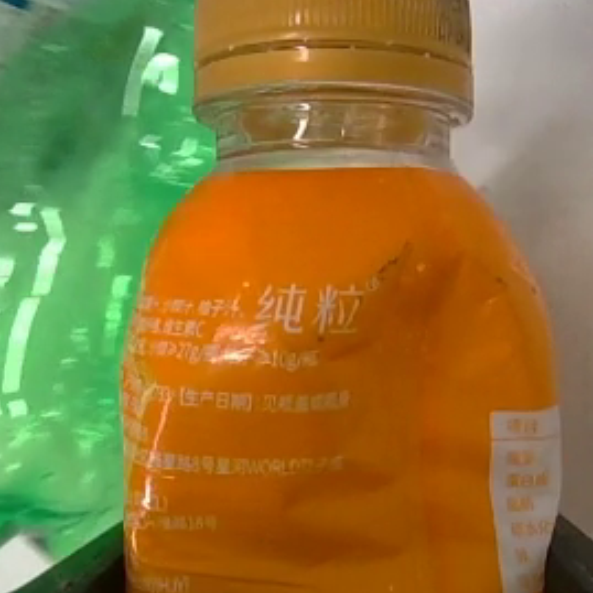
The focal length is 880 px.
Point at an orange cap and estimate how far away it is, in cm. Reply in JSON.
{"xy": [305, 12], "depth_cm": 10.5}
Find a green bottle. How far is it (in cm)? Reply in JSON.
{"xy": [89, 144], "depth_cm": 18.2}
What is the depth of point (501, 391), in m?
0.111
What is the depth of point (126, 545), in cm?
11.5
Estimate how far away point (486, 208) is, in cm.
11.9
